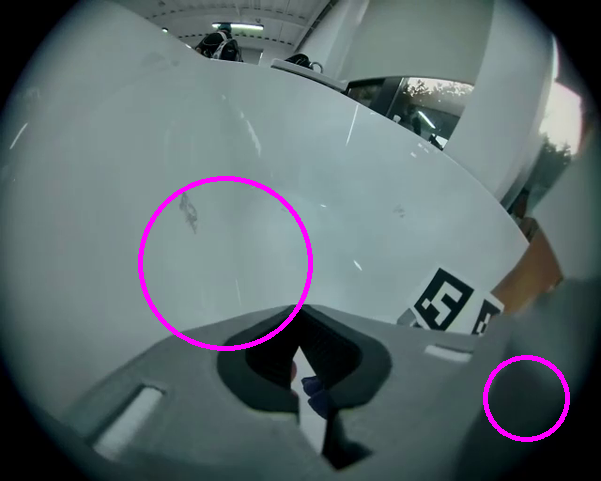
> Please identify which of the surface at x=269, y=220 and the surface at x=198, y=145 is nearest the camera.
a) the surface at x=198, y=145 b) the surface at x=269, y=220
a)
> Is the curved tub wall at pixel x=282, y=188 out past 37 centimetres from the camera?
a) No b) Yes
b)
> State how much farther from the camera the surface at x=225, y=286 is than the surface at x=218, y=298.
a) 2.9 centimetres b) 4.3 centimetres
b)
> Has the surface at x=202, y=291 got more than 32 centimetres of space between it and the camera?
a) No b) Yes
a)
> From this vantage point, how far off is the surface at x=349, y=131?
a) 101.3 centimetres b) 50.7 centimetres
b)
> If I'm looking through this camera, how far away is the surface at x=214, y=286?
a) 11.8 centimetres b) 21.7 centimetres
b)
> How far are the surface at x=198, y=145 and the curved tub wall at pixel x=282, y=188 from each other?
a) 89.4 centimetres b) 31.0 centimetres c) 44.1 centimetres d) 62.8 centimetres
c)
